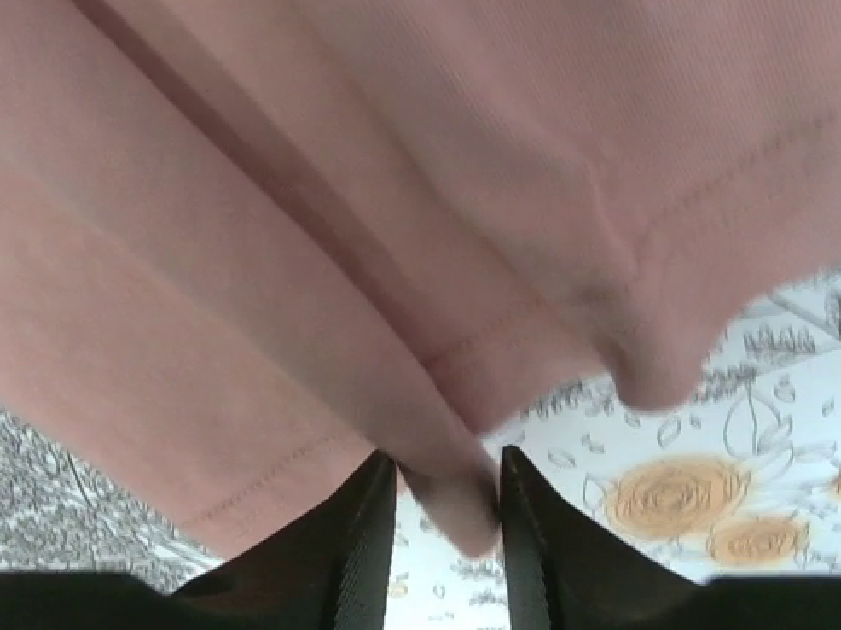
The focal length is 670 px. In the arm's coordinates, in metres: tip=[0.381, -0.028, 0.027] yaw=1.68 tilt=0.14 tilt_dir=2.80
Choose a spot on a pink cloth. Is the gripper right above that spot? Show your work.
Pink cloth: pixel (260, 219)
Going straight down, the gripper lands at: (446, 459)
Gap right in the image ≈ -0.031 m
Gap up in the image ≈ 0.059 m
Image right, in the arm's axes = (cos(yaw), sin(yaw)) = (cos(1.68), sin(1.68)) = (-0.109, 0.994)
Image up, in the arm's axes = (-sin(yaw), cos(yaw)) = (-0.994, -0.109)
Move = gap right × image right + gap up × image up = -0.031 × (-0.109, 0.994) + 0.059 × (-0.994, -0.109) = (-0.055, -0.037) m
Goal = tip + move = (0.381, -0.028) + (-0.055, -0.037) = (0.326, -0.065) m
Length of the move = √((-0.055)² + (-0.037)²) = 0.066 m
Lined up (within 0.02 m)? 0.066 ≥ 0.02, so no
